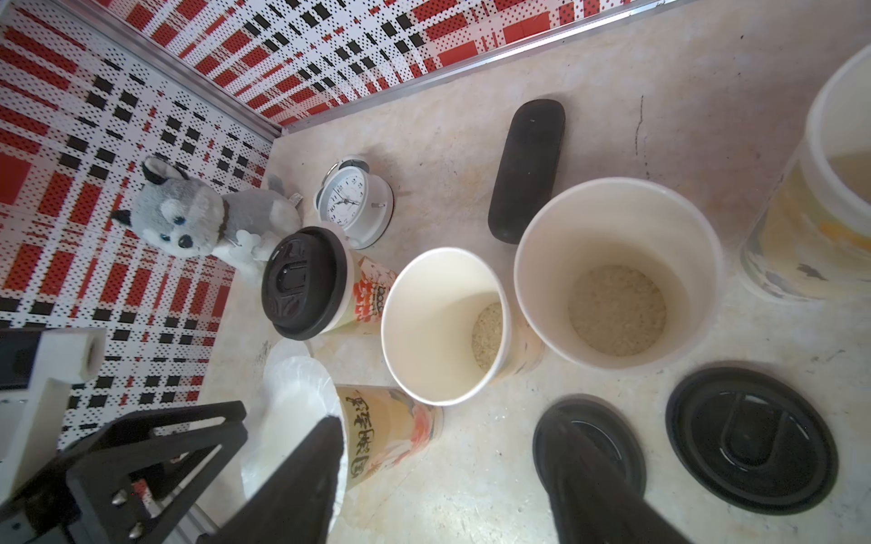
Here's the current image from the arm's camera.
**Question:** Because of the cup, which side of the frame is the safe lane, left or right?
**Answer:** Left

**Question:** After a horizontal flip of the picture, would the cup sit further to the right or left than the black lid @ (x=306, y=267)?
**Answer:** Left

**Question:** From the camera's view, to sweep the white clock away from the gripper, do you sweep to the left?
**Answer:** Yes

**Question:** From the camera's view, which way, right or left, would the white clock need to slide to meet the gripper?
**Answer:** Right

